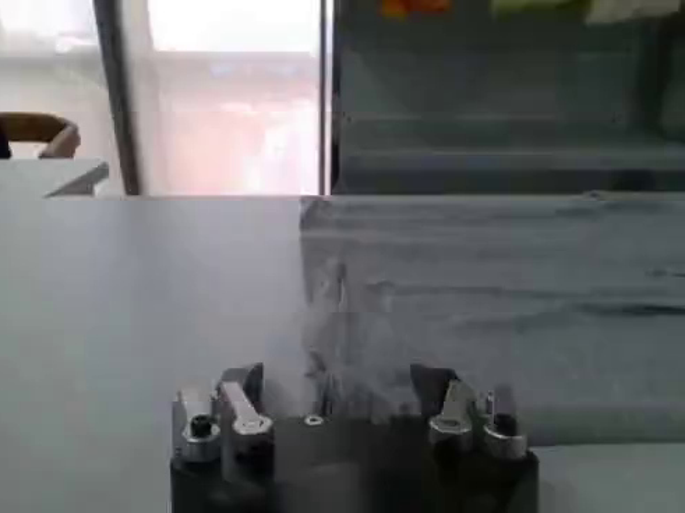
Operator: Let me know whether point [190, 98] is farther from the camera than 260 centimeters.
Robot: no
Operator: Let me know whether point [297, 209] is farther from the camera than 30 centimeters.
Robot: yes
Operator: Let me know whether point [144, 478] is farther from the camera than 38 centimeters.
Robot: no
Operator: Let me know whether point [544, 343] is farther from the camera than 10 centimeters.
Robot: yes
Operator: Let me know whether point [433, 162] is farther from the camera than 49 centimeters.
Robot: yes
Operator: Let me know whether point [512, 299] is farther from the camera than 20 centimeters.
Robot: yes
